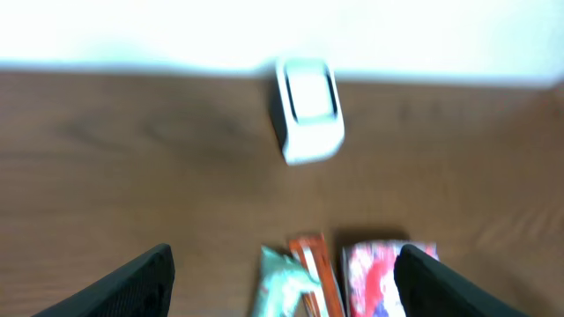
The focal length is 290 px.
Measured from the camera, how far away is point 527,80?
2.296 feet

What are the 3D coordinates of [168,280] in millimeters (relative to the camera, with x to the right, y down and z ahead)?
(-38, 40, 93)

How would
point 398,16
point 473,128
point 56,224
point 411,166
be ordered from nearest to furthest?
point 56,224, point 398,16, point 411,166, point 473,128

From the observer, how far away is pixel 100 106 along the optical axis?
0.386m

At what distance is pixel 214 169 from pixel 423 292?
1.138 feet

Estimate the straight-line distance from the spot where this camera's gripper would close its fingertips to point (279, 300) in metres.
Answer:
0.242

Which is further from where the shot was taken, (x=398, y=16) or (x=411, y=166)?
(x=411, y=166)

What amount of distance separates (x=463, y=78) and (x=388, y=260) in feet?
1.595

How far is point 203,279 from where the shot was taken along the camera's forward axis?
33.3 centimetres

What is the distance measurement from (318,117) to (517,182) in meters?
0.466

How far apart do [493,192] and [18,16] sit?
761mm

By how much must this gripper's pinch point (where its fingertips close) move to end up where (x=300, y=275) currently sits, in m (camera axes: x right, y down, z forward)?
(0.019, 0.096, 0.224)

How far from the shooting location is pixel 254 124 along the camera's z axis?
0.447 meters

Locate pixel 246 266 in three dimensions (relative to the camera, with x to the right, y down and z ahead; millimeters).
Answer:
(-47, 133, 353)

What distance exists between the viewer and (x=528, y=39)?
540 millimetres

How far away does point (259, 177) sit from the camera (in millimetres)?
410

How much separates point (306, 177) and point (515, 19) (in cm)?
45.1

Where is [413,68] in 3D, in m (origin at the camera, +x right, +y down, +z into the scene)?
(0.250, -0.175, 0.550)

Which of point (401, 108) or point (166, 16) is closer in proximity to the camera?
point (166, 16)

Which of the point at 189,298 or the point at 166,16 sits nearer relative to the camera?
the point at 189,298

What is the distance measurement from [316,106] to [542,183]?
544 mm

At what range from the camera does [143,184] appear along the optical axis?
1.180 feet

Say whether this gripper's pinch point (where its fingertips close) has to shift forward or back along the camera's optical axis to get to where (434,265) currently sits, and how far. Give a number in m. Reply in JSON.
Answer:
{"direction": "back", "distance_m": 0.020}

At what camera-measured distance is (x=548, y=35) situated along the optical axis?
544 mm

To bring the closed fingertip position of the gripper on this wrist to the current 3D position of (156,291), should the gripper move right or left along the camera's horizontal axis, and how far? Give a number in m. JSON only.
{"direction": "left", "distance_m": 0.037}

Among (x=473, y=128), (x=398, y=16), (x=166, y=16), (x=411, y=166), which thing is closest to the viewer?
(x=166, y=16)

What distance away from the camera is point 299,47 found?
1.445 feet
